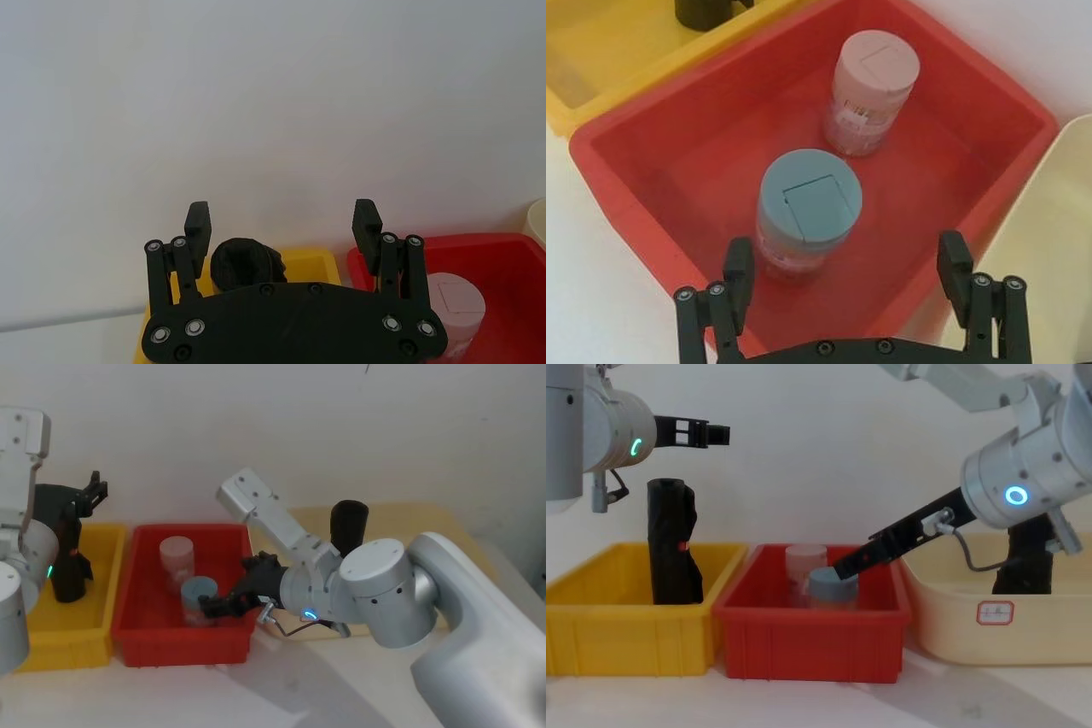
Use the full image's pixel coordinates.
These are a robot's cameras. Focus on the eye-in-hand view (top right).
### What's the actual width across the blue-lidded jar @ <809, 210>?
a. 0.5 inches
b. 1.9 inches
c. 1.0 inches
b

### Give me the depth of the blue-lidded jar @ <809, 210>.
a. 8.0 inches
b. 17.2 inches
c. 36.7 inches
a

